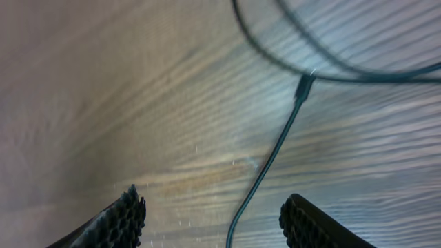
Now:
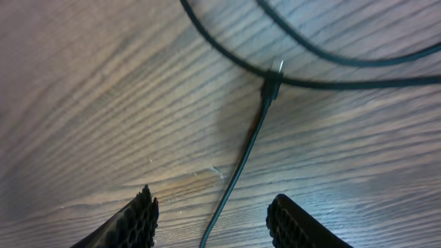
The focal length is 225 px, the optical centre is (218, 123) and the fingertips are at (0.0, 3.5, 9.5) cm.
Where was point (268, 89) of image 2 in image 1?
[301, 88]
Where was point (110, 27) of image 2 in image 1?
[180, 42]
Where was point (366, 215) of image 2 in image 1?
[385, 210]
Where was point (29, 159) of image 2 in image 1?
[98, 142]
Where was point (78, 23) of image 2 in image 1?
[156, 39]
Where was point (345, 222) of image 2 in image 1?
[364, 216]
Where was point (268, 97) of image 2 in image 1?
[300, 95]
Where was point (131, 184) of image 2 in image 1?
[176, 168]
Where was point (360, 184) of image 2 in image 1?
[379, 179]
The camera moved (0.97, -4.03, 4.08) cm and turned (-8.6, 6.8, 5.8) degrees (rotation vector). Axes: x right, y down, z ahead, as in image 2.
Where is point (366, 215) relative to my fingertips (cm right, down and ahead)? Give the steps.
Match in image 1: (385, 210)
Lens distortion: small
With the camera's turn undone = (385, 210) rotated by (8.6, -6.8, -5.8) degrees = (347, 154)
Parallax in y = 154 - 215 = -61 px
Pixels from centre = 154 - 123 = 31 px
Depth = (focal length * move down - pixels from centre * move ahead) / parallax = (225 * (-4.03) - 31 * 4.08) / (-61) = (-906.75 - 126.48) / (-61) = -1033.23 / (-61) = 16.9 cm
Right of the camera: about 11.3 cm
Down from the camera: about 7.0 cm
Offset = (right, down, depth) - fingertips = (11.3, 7.0, 16.9) - (0.0, 3.5, 9.5) = (11.3, 3.5, 7.4) cm
Is that point where the fingertips would close? no
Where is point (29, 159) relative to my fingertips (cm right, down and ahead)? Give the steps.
Match in image 1: (98, 142)
Lens distortion: small
With the camera's turn undone = (98, 142) rotated by (8.6, -6.8, -5.8) degrees = (63, 123)
Parallax in y = 123 - 159 = -36 px
Pixels from centre = 123 - 123 = 0 px
Depth = (focal length * move down - pixels from centre * move ahead) / parallax = (225 * (-4.03) - 0 * 4.08) / (-36) = (-906.75 - 0) / (-36) = -906.75 / (-36) = 25.2 cm
Right of the camera: about -21.5 cm
Down from the camera: about 4.1 cm
Offset = (right, down, depth) - fingertips = (-21.5, 4.1, 25.2) - (0.0, 3.5, 9.5) = (-21.5, 0.6, 15.7) cm
Is that point where the fingertips would close? no
